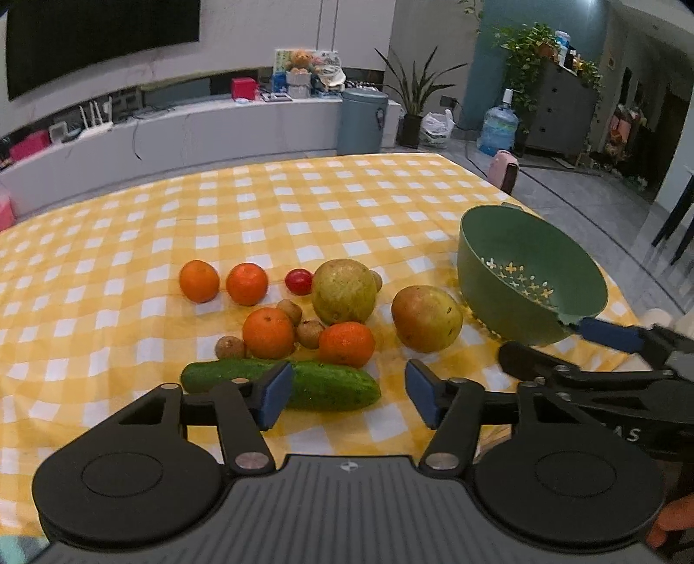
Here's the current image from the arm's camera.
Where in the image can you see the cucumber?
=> (321, 385)
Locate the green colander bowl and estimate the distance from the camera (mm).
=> (525, 277), 412 mm
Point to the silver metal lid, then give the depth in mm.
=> This photo doesn't show any silver metal lid.
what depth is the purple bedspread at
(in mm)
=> I don't see any purple bedspread in this image.
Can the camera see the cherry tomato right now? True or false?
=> true
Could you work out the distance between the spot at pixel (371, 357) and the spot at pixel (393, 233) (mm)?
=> 216 mm
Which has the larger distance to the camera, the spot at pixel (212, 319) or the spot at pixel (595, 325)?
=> the spot at pixel (212, 319)
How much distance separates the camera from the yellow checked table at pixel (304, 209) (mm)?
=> 475 mm
